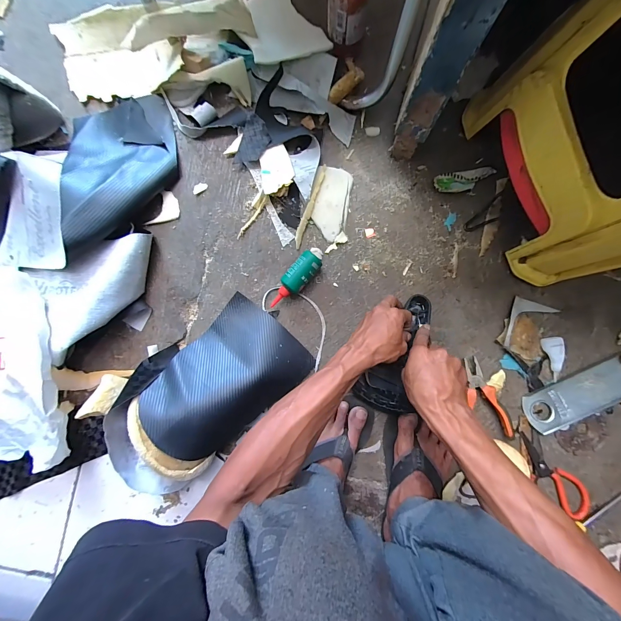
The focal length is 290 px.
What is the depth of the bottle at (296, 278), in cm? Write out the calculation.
Endpoints: (321, 251), (270, 308)
Actual size ≈ 14.0 cm
Size in pixels = √((321 − 270)² + (308 − 251)²) = 76 px
Distance = focal length × actual size / size in pixels = 290 × 14.0 / 76 = 53.4 cm
